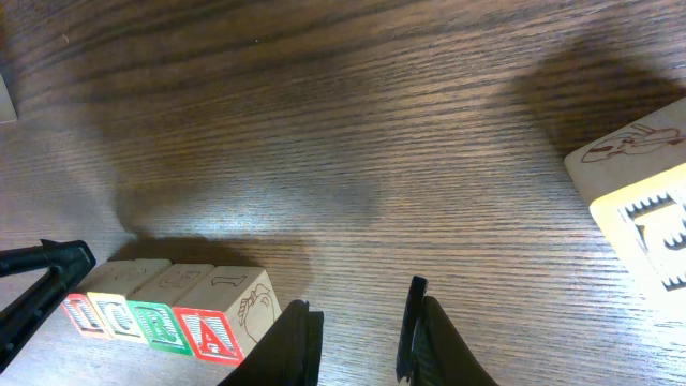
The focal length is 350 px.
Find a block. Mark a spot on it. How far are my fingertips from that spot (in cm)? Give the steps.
Where the fingertips would meet: at (339, 320), depth ≈ 9.5 cm
Block: at (227, 311), depth ≈ 13.7 cm
Forward = object depth − fingertip depth = 13.7 − 9.5 = 4.2 cm
Right of the fingertips ≈ -4.4 cm
Down from the fingertips ≈ 1.2 cm
Straight-line distance = √(forward² + right² + down²) = √(4.2² + (-4.4)² + 1.2²) = 6.2 cm
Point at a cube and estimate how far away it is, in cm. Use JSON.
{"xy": [118, 285], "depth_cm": 17.0}
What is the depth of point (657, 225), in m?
0.068
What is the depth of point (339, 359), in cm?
16.8
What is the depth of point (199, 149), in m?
0.145
